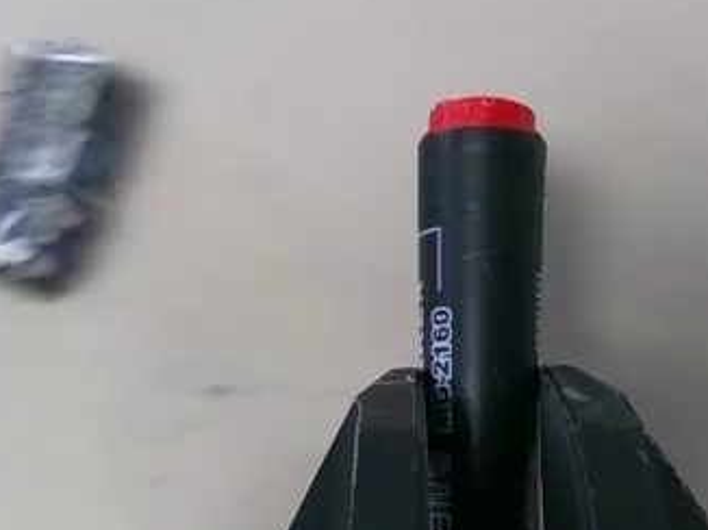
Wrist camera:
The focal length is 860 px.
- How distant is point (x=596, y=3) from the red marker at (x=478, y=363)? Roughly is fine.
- 10 cm
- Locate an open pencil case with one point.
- can't see any open pencil case
